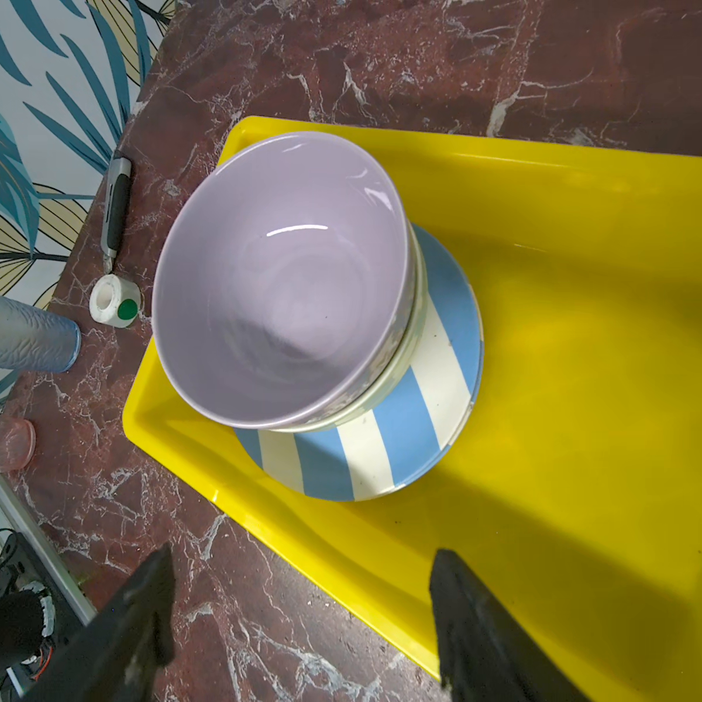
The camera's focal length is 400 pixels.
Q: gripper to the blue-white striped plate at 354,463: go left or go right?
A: Right.
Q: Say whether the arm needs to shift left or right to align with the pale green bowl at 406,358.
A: Right.
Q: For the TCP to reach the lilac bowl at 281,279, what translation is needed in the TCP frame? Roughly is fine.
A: Left 1 cm, up 0 cm, forward 20 cm.
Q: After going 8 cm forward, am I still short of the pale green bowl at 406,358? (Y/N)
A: Y.
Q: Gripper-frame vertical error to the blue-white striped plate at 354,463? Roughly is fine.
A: Down 10 cm.
